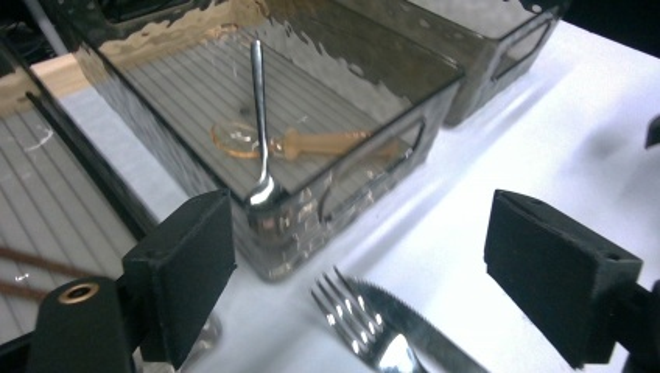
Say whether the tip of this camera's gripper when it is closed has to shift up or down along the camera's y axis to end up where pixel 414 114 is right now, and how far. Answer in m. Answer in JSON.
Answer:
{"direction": "up", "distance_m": 0.044}

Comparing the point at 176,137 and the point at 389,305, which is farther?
the point at 389,305

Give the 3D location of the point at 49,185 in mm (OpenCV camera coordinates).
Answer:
(-179, 0, 214)

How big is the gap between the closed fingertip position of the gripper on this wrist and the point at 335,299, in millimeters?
92

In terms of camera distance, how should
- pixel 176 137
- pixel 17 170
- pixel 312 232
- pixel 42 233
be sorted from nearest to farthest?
pixel 176 137, pixel 312 232, pixel 42 233, pixel 17 170

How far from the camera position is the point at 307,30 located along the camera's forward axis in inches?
11.20

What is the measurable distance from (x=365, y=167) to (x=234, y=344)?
4.41 inches

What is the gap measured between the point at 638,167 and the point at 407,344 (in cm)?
24.8

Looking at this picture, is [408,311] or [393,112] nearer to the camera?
[408,311]

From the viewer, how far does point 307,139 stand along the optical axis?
0.788 ft

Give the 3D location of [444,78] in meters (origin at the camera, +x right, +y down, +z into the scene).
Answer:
(0.071, -0.066, 0.207)

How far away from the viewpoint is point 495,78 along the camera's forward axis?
268mm

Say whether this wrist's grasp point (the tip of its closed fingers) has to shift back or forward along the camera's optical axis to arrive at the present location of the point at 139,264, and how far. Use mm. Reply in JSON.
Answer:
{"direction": "back", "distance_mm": 51}

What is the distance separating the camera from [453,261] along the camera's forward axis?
20.5cm

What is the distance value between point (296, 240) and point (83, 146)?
0.18 m

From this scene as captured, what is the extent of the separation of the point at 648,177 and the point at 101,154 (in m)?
0.41

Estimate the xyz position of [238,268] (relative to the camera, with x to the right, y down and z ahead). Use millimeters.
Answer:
(-51, 47, 192)

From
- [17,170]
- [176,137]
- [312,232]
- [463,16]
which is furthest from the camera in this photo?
[463,16]

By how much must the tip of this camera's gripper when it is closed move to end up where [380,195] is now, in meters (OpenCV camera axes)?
(0.024, 0.000, 0.110)

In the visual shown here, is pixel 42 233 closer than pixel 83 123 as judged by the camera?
Yes

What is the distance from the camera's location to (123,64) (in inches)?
11.53

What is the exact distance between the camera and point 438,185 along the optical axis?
0.787 feet

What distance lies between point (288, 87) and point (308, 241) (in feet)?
0.54

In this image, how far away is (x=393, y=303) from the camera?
0.605ft

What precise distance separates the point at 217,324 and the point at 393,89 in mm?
189

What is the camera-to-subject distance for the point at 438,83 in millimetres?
212

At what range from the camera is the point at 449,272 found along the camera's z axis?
200 millimetres
